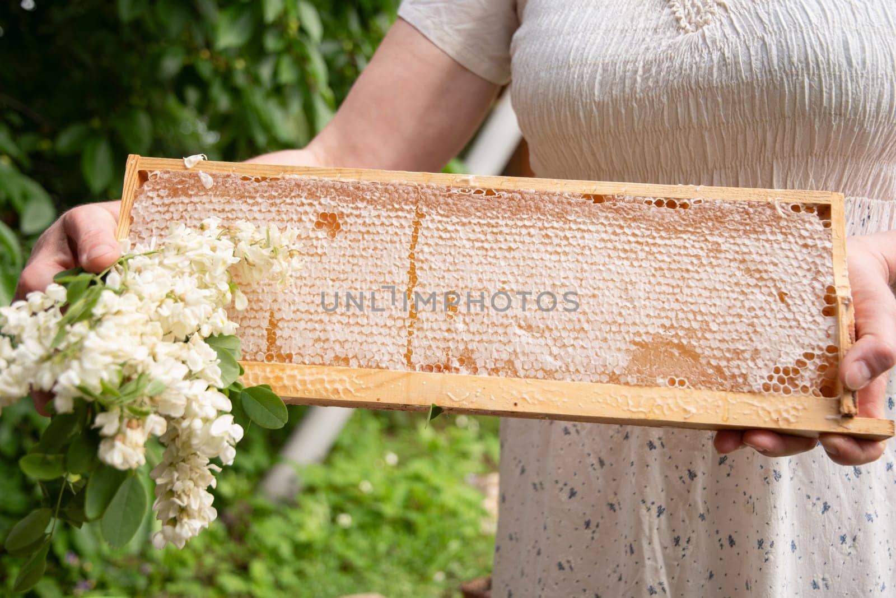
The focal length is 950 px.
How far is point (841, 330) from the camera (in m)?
0.615
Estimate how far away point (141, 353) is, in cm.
51.1
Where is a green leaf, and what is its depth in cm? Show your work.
Location: (125, 513)
Edges: (111, 545), (139, 478)
Span in the image = √((139 - 111)² + (545 - 478)²) = 73 px
Real span ≈ 4.0 cm
Distance = focal length · real span / span in the image = 950 · 4.0 / 73 = 52.1 cm
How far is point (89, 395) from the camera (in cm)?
50.5
